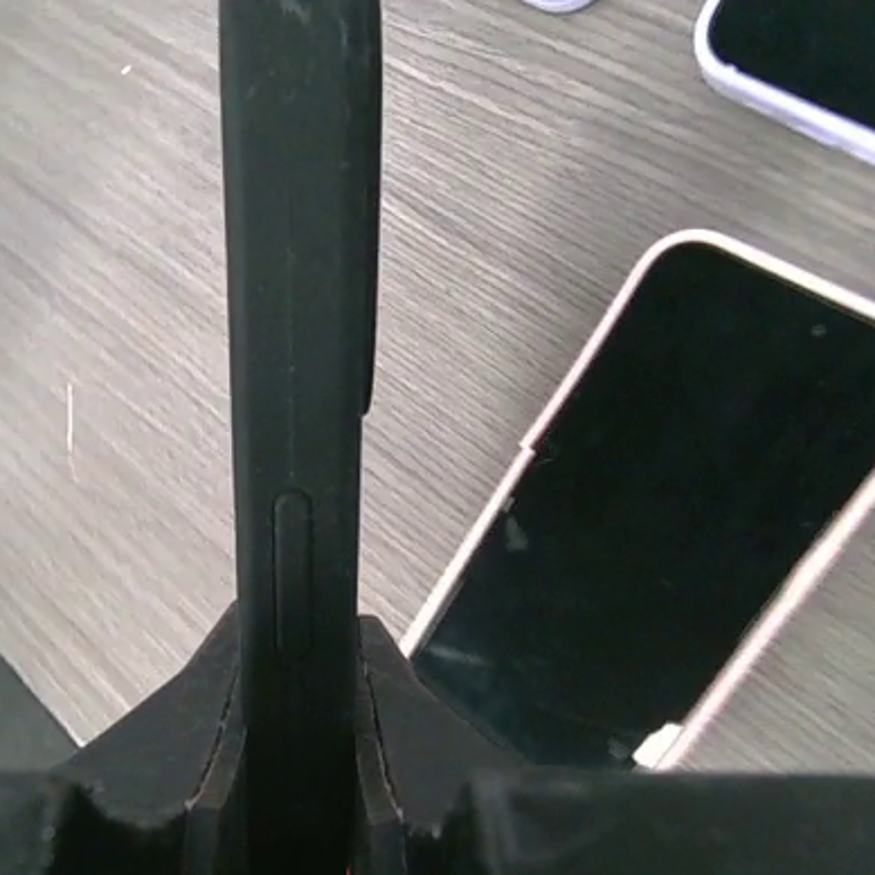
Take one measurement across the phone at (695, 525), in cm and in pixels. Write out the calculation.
True size ≈ 7.6 cm
Edges: (535, 421), (803, 595)
Size in pixels = √((803 - 535)² + (595 - 421)²) = 320 px
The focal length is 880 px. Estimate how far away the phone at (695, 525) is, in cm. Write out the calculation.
Distance from the camera = focal length · true size / size in pixels = 880 · 7.6 / 320 = 20.9 cm
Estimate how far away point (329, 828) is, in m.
0.089
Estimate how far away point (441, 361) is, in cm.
25.4
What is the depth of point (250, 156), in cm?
7.0
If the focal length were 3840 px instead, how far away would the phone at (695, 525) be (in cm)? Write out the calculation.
Distance from the camera = focal length · true size / size in pixels = 3840 · 7.6 / 320 = 91.2 cm
